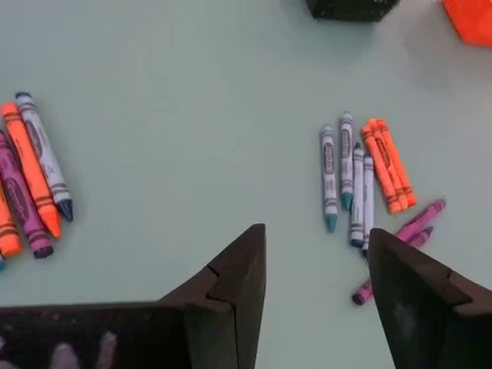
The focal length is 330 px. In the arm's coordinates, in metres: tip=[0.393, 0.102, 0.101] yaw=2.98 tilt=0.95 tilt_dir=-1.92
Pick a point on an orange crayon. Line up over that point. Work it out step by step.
Orange crayon: pixel (33, 173)
Where the gripper would land: (263, 309)
Offset right in the picture ≈ -0.139 m
Offset up in the picture ≈ 0.062 m
Picture right, in the arm's axes = (cos(yaw), sin(yaw)) = (cos(2.98), sin(2.98)) = (-0.987, 0.161)
Picture up, in the arm's axes = (-sin(yaw), cos(yaw)) = (-0.161, -0.987)
Move = offset right * picture right + offset up * picture up = -0.139 * (-0.987, 0.161) + 0.062 * (-0.161, -0.987) = (0.127, -0.084) m
Goal = tip + move = (0.393, 0.102) + (0.127, -0.084) = (0.520, 0.018) m
Length of the move = sqrt(0.127^2 + (-0.084)^2) = 0.152 m
Lined up to begin with (within 0.02 m)? 0.152 >= 0.02, so no
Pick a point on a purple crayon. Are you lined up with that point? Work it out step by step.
Purple crayon: pixel (16, 189)
Where the gripper would land: (263, 309)
Offset right in the picture ≈ -0.143 m
Offset up in the picture ≈ 0.052 m
Picture right, in the arm's axes = (cos(yaw), sin(yaw)) = (cos(2.98), sin(2.98)) = (-0.987, 0.161)
Picture up, in the arm's axes = (-sin(yaw), cos(yaw)) = (-0.161, -0.987)
Move = offset right * picture right + offset up * picture up = -0.143 * (-0.987, 0.161) + 0.052 * (-0.161, -0.987) = (0.133, -0.074) m
Goal = tip + move = (0.393, 0.102) + (0.133, -0.074) = (0.526, 0.028) m
Length of the move = sqrt(0.133^2 + (-0.074)^2) = 0.152 m
Lined up (within 0.02 m)? 0.152 >= 0.02, so no
